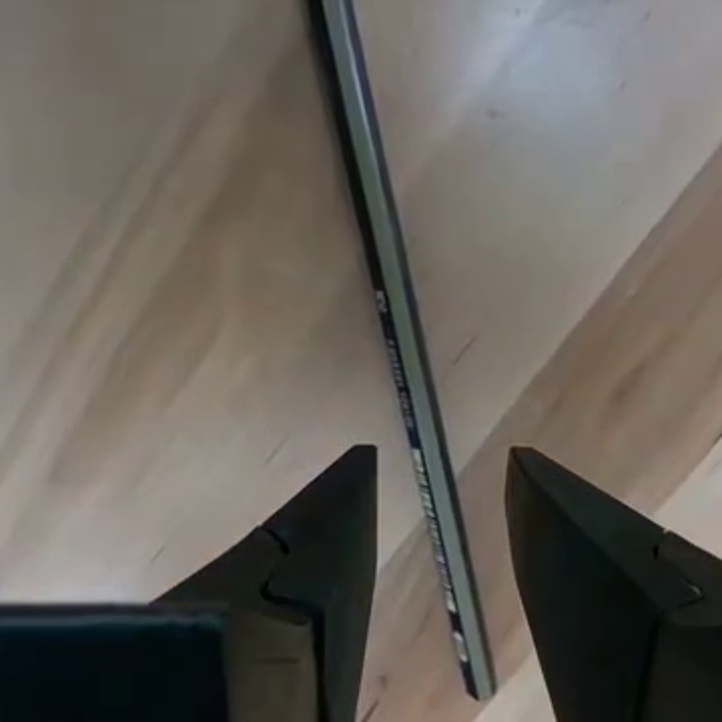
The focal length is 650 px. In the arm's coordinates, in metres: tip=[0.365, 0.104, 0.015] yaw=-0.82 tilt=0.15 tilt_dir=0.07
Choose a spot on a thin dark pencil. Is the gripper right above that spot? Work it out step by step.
Thin dark pencil: pixel (394, 341)
Spot straight below the gripper: (430, 427)
Error right in the picture ≈ -0.008 m
Error up in the picture ≈ 0.018 m
Picture right, in the arm's axes = (cos(yaw), sin(yaw)) = (cos(-0.82), sin(-0.82)) = (0.682, -0.731)
Picture up, in the arm's axes = (-sin(yaw), cos(yaw)) = (0.731, 0.682)
Move = error right × picture right + error up × picture up = -0.008 × (0.682, -0.731) + 0.018 × (0.731, 0.682) = (0.008, 0.018) m
New position = tip + move = (0.365, 0.104) + (0.008, 0.018) = (0.373, 0.122) m
Distance to move = √(0.008² + 0.018²) = 0.01970 m
Lined up (within 0.02 m)? 0.01970 < 0.02, so yes
